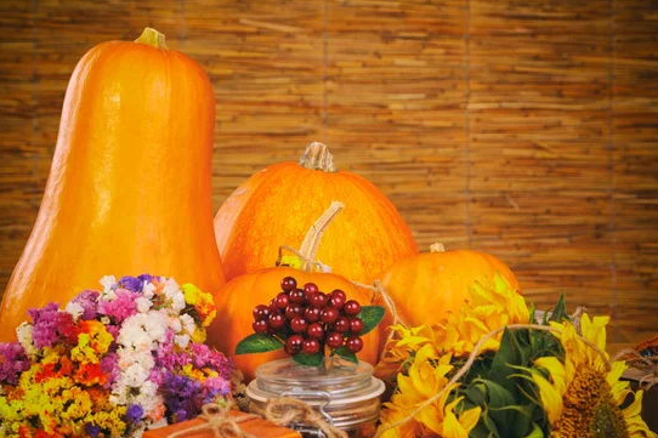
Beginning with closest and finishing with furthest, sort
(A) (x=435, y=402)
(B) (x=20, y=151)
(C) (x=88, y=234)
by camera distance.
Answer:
(A) (x=435, y=402) < (C) (x=88, y=234) < (B) (x=20, y=151)

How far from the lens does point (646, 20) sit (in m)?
3.52

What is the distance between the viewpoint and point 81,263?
1012 millimetres

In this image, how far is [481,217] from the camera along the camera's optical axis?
339 cm

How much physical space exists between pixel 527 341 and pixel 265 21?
2698mm

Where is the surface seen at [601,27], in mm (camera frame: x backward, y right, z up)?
(-3496, 1219, 858)

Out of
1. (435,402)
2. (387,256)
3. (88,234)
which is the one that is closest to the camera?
(435,402)

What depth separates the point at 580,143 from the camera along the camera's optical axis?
348cm

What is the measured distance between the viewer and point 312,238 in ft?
3.32

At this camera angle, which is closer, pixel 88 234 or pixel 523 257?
pixel 88 234

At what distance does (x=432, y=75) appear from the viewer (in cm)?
338

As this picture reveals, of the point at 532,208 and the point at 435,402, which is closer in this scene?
the point at 435,402

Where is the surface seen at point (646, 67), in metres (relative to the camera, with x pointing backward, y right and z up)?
(-3.52, 1.43, 0.68)

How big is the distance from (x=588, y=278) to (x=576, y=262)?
89 mm

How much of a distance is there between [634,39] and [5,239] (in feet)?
9.33

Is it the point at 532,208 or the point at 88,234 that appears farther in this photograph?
the point at 532,208

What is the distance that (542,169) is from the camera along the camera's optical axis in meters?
3.44

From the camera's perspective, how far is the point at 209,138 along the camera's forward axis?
3.78 ft

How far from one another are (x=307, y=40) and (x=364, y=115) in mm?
398

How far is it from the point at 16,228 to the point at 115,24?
92cm

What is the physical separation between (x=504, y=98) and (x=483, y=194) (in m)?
0.43

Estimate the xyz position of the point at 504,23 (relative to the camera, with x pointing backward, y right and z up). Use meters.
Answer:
(-3.42, 0.77, 0.86)

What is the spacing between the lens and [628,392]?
2.70 feet
